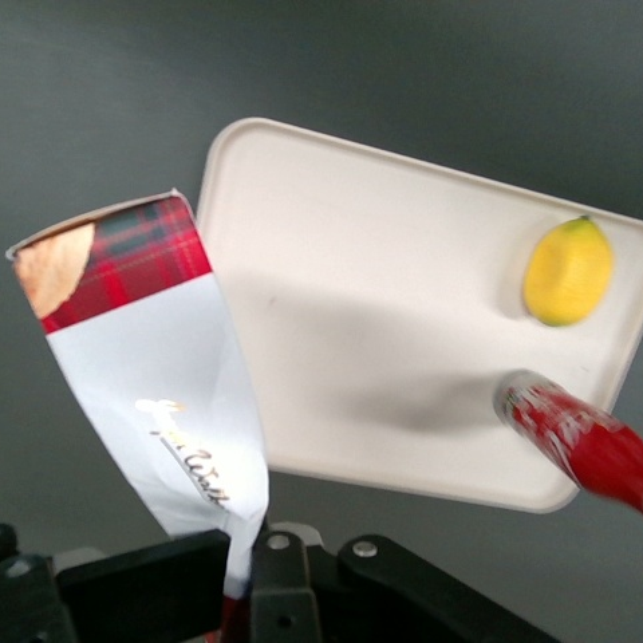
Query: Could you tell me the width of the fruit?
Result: 6.1 centimeters
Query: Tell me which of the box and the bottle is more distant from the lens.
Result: the bottle
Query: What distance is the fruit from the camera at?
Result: 38.3 centimeters
